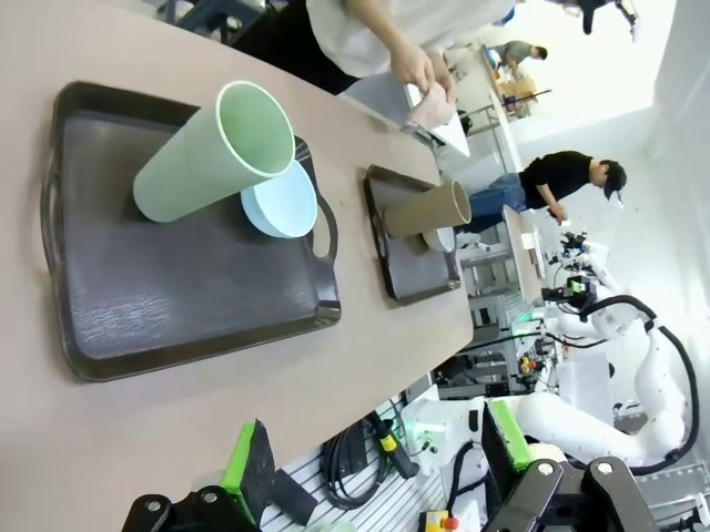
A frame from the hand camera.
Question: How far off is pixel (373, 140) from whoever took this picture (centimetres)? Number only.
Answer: 84.7

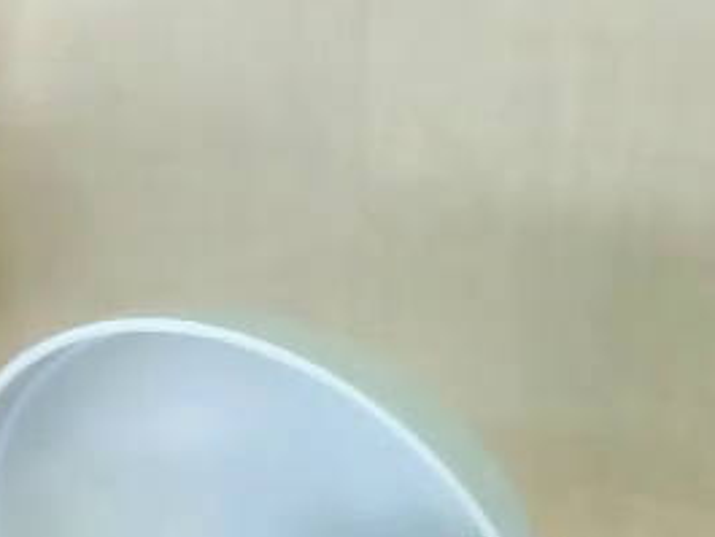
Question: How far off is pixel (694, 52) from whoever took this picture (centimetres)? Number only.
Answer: 30.3

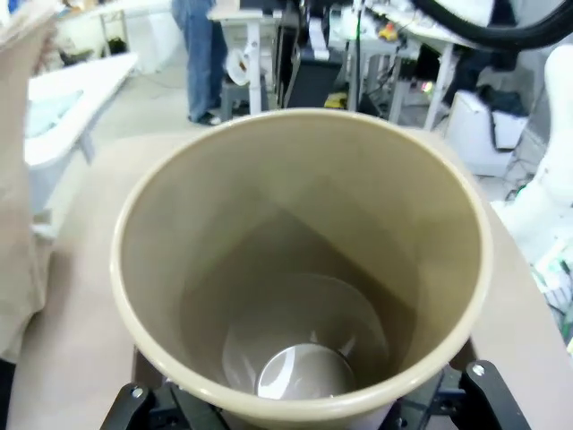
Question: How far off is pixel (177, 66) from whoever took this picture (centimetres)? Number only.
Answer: 311.3

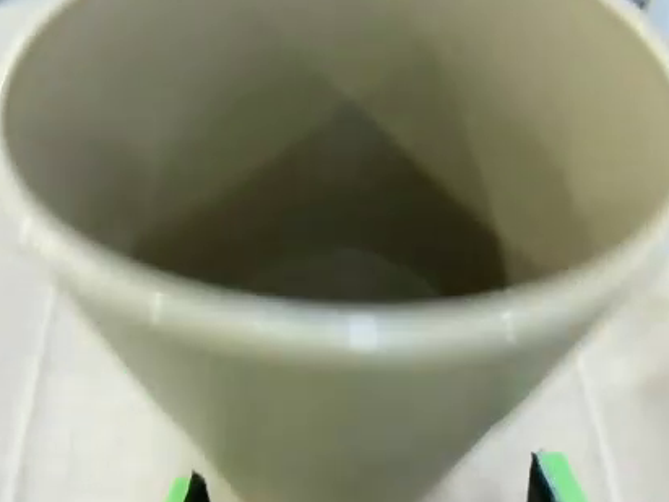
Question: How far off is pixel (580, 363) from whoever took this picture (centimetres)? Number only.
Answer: 21.0

